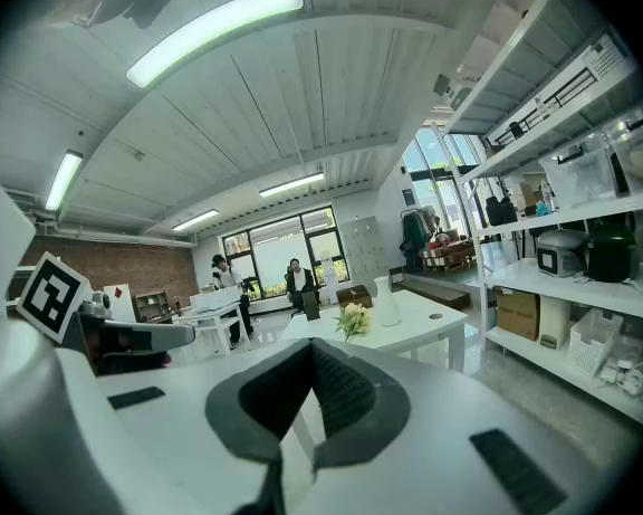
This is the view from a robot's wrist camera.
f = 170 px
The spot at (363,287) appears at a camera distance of 1.028 m.
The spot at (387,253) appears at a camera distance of 4.041 m.
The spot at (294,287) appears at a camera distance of 3.434 m.
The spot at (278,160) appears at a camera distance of 2.443 m.
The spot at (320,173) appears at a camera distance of 2.622 m.
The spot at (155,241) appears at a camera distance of 2.951 m.
